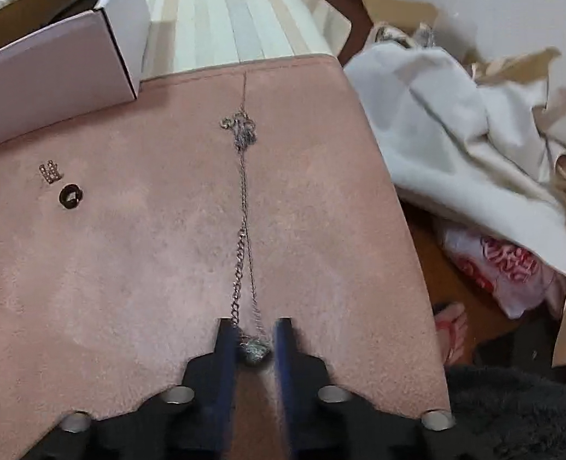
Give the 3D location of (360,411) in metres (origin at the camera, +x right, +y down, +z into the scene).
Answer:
(0.019, 0.041, 0.069)

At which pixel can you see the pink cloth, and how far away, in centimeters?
[92,286], 13.5 centimeters

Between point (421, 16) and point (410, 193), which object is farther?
point (421, 16)

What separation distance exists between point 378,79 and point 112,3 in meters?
0.574

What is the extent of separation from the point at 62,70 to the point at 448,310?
2.033 feet

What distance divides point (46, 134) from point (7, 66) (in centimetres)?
5.9

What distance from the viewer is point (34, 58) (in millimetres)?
136

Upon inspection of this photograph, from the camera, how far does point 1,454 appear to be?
3.57 inches

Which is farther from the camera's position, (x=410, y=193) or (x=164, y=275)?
(x=410, y=193)

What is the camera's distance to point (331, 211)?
0.156m

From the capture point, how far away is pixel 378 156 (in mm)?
174

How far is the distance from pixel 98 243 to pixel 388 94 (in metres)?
0.618

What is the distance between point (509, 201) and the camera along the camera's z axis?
45.8 cm

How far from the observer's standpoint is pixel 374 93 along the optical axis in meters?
0.626

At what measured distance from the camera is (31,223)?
149mm

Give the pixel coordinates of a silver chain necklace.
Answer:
(243, 221)

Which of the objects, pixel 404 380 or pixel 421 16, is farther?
pixel 421 16

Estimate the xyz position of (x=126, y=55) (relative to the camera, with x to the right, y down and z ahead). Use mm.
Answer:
(-92, -107, 168)

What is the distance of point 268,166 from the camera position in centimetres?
16.7
